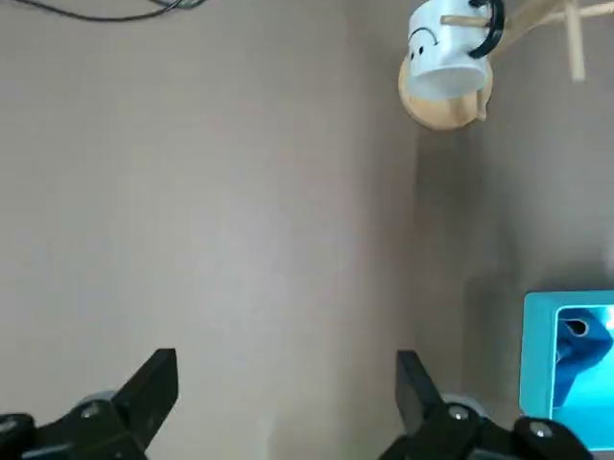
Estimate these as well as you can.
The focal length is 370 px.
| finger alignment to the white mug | Right: 15 cm / up: 21 cm. |
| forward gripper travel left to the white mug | 27 cm. |
